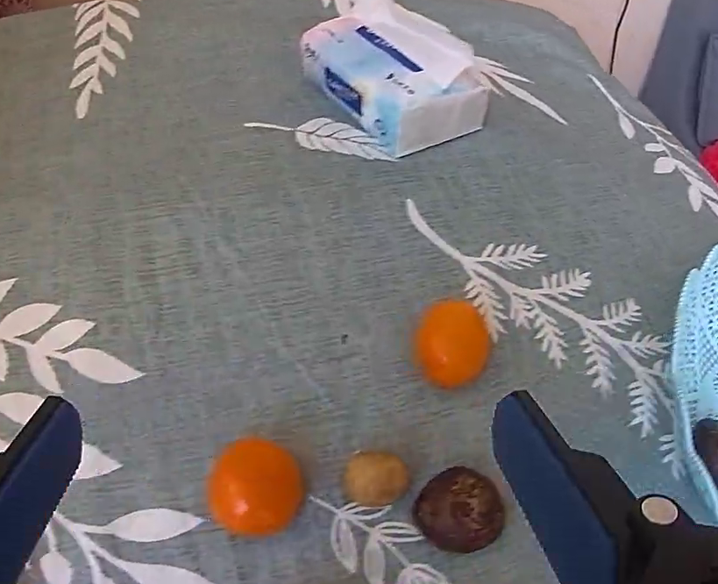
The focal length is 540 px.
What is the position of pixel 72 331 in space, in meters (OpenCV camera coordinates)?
(-0.148, 0.023, 0.253)

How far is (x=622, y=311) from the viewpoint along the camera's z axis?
0.32 meters

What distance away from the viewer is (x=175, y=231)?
30.3 cm

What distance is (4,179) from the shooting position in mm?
304

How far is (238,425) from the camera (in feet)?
0.80

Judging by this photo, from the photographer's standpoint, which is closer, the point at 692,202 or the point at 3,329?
the point at 3,329

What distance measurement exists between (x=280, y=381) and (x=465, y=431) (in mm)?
94

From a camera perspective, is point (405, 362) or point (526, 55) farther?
point (526, 55)

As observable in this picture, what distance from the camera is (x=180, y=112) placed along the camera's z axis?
14.51 inches

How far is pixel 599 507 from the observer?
77 mm

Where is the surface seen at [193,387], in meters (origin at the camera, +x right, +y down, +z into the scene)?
(-0.079, 0.047, 0.251)

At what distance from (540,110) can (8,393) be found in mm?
449

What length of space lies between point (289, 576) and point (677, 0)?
171.5cm

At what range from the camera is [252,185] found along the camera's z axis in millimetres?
333

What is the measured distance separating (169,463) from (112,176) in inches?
7.72

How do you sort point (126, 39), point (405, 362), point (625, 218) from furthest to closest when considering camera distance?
point (126, 39), point (625, 218), point (405, 362)

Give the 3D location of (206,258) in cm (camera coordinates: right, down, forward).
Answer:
(-8.6, -1.9, 29.6)

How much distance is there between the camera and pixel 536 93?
457 mm

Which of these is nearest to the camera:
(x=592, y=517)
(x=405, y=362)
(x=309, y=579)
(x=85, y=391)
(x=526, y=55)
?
(x=592, y=517)

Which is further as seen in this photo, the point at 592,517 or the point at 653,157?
the point at 653,157

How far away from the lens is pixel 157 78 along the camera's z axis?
15.24 inches

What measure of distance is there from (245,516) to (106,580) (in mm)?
70

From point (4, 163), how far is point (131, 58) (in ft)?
0.48
